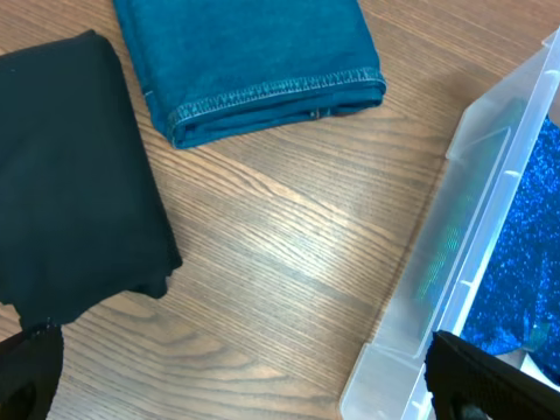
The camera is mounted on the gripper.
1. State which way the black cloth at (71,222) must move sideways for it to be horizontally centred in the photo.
right
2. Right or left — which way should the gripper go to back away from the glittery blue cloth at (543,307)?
left
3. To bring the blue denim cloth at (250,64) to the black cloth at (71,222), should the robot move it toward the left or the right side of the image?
left
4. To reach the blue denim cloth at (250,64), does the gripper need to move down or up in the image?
up
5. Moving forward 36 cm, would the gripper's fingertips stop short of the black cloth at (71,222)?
no
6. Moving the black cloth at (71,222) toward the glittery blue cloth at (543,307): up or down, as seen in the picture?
down
